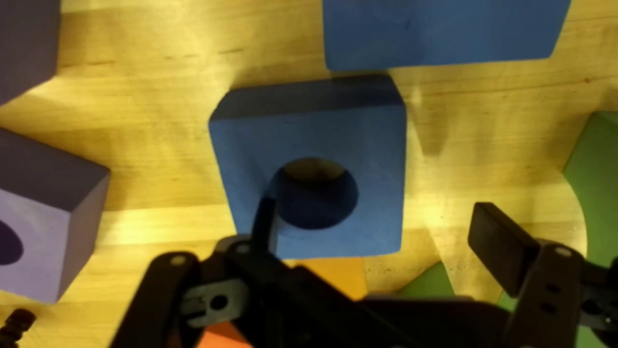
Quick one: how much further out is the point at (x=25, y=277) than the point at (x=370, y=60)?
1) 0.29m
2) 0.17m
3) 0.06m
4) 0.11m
3
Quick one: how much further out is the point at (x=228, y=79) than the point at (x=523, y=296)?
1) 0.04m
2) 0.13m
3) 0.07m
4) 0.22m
3
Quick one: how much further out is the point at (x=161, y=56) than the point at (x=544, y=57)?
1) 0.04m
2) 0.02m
1
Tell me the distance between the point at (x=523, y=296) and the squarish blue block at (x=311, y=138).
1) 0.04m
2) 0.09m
2
